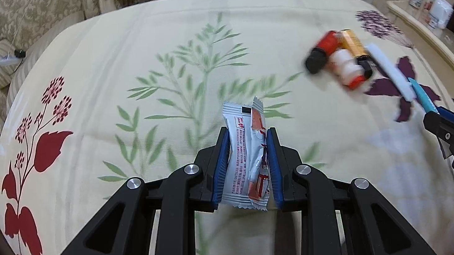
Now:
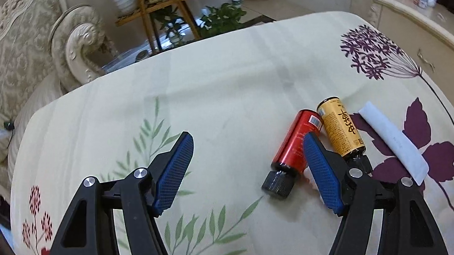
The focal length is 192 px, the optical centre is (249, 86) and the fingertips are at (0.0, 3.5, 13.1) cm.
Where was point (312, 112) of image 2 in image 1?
[334, 32]
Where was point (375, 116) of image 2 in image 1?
[376, 51]
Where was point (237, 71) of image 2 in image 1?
[285, 8]
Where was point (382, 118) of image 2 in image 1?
[382, 54]
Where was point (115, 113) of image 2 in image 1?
[176, 19]
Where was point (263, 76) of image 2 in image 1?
[302, 15]
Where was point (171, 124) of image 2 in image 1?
[231, 28]
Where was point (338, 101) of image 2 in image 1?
[351, 32]
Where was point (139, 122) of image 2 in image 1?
[202, 25]
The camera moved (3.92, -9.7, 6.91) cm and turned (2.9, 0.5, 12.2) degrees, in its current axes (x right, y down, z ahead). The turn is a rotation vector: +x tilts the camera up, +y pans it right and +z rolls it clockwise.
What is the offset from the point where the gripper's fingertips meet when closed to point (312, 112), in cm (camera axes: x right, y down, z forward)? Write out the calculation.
In image 1: (334, 32)
Lens distortion: too large to triangulate
Estimated depth ≈ 14.5 cm
Right of the camera ≈ 5.0 cm
Down from the camera ≈ 2.0 cm
Offset = (right, down, depth) − fingertips = (5.0, 2.0, 14.5) − (0.0, 3.5, 13.1) = (5.0, -1.5, 1.4) cm
Between the fingers? no
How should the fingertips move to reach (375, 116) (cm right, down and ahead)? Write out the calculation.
In image 1: (376, 51)
Lens distortion: too large to triangulate
Estimated depth ≈ 14.4 cm
Right of the camera ≈ 11.3 cm
Down from the camera ≈ 2.7 cm
Offset = (right, down, depth) − fingertips = (11.3, 2.7, 14.4) − (0.0, 3.5, 13.1) = (11.3, -0.8, 1.3) cm
Between the fingers? no
